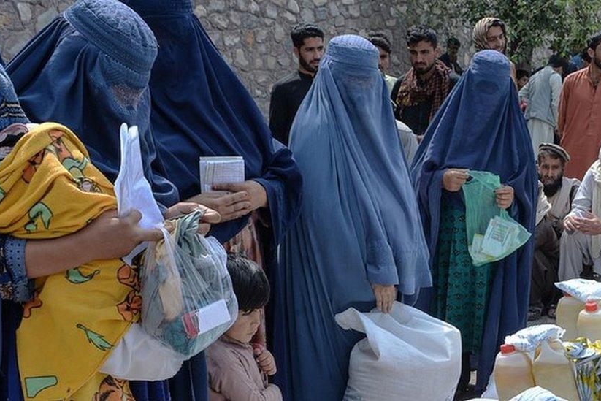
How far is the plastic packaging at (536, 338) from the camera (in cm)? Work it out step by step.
Opposite edges: (504, 343), (564, 330)
Actual size: about 19.3 cm
Size in pixels = sqrt((564 - 504)^2 + (343 - 330)^2) = 61 px
Focal length: about 950 px
Distance = focal length * actual size / size in pixels = 950 * 19.3 / 61 = 300.6 cm
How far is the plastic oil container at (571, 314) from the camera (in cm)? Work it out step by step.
Opposite edges: (573, 296), (564, 339)
Actual size: about 16.9 cm
Size in pixels = sqrt((573 - 564)^2 + (339 - 296)^2) = 44 px
Distance = focal length * actual size / size in pixels = 950 * 16.9 / 44 = 364.9 cm
